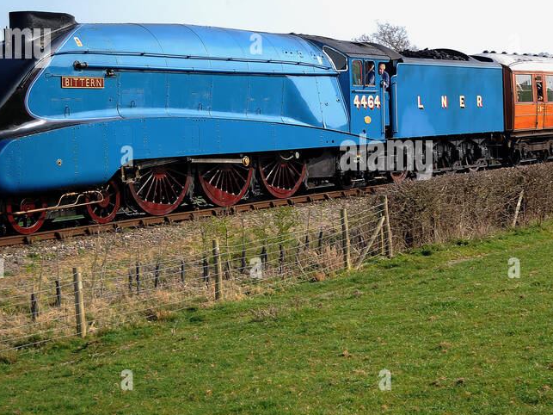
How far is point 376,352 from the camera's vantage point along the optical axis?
994cm

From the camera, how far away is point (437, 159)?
26.0 meters

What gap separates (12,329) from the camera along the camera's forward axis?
12.6 m

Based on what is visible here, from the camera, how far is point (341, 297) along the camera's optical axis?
44.5 feet

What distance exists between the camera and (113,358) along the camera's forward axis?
37.0 feet

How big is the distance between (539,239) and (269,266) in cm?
695

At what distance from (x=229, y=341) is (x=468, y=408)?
4809 mm

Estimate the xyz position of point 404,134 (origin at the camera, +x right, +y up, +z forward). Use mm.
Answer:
(4151, 2363, 24203)

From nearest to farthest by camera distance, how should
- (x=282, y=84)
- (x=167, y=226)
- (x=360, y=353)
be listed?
(x=360, y=353) → (x=167, y=226) → (x=282, y=84)

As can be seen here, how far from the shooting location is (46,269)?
1457 centimetres

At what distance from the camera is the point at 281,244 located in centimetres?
1616

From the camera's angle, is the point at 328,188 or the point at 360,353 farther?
the point at 328,188

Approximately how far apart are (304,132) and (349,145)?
7.33ft

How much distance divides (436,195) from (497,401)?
10.5m

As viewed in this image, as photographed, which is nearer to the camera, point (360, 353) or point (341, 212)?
point (360, 353)

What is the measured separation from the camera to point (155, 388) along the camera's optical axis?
962 cm

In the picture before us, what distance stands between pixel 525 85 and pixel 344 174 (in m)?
9.85

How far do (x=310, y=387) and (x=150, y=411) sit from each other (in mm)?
1785

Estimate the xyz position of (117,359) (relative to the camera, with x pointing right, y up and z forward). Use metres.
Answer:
(-2.23, -2.16, 11.23)

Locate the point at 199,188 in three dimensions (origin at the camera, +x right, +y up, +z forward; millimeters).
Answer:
(-1927, 474, 19685)

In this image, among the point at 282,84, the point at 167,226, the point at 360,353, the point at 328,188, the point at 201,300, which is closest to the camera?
the point at 360,353

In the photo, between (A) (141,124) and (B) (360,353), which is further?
(A) (141,124)

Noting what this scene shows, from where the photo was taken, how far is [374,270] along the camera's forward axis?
15.8m
